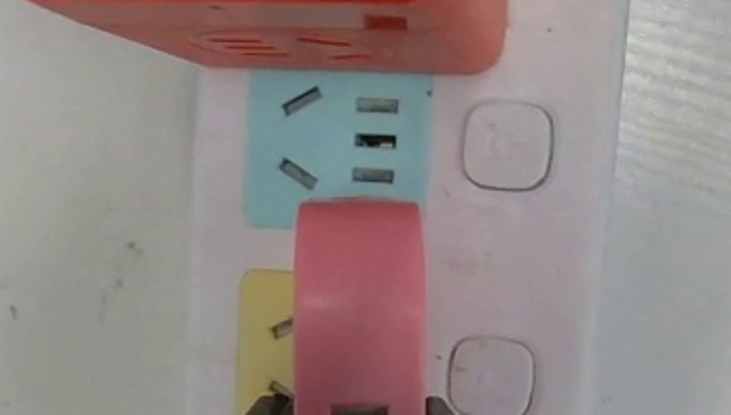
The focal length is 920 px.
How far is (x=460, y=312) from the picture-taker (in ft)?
0.588

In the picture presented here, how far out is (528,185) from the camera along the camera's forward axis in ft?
0.585

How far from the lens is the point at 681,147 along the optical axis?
190 mm

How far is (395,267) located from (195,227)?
77mm

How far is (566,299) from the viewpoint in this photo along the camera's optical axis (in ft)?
0.583

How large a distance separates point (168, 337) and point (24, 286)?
4.0 cm

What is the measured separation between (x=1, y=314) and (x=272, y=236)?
0.280 ft

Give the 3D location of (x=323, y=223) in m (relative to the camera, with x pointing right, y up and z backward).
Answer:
(-0.006, -0.002, -0.126)

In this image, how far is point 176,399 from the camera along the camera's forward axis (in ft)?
0.708

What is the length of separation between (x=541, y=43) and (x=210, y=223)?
74mm

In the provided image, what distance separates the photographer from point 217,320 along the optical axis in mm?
190

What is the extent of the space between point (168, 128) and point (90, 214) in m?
0.029

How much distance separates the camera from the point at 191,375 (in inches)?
7.56

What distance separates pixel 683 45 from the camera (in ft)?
0.625

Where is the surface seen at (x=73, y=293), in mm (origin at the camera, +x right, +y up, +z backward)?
(-71, -21, -223)

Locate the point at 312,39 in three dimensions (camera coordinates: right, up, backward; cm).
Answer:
(-0.8, 2.5, -14.4)

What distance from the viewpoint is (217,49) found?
158mm
